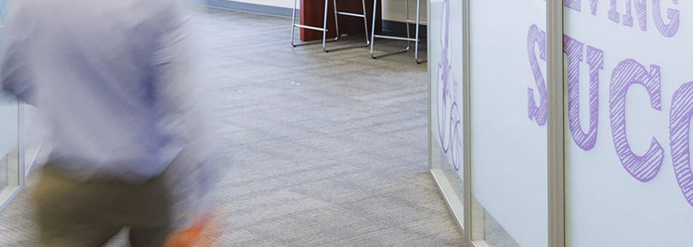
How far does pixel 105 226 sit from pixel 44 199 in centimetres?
13

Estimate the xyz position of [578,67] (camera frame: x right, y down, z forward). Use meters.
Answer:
(0.56, -0.14, 3.02)

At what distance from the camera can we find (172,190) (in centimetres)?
236

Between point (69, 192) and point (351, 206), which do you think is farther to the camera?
point (351, 206)

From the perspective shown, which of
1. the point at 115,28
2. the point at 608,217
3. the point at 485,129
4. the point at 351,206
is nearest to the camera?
the point at 115,28

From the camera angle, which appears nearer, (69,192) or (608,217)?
(69,192)

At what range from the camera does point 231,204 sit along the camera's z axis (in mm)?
4885

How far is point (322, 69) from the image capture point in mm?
8533

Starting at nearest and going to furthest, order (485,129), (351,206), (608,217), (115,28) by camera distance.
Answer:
(115,28) < (608,217) < (485,129) < (351,206)

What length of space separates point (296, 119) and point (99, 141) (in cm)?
440

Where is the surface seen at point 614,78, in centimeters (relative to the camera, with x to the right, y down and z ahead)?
(60, -10, 283)

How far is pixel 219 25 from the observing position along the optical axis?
11057 millimetres

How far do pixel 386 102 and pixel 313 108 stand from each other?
48 cm

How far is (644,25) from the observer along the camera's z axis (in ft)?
8.69

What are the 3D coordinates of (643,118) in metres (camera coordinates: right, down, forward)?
(0.64, -0.01, 2.71)

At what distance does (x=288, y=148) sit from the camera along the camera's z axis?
19.5ft

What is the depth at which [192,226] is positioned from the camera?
239 centimetres

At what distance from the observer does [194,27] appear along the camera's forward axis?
2346mm

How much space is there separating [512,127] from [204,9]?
904cm

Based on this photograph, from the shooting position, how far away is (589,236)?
3.08 m

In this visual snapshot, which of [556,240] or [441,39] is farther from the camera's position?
[441,39]

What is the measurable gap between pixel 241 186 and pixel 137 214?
9.33ft

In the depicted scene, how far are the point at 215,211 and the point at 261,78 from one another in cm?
574
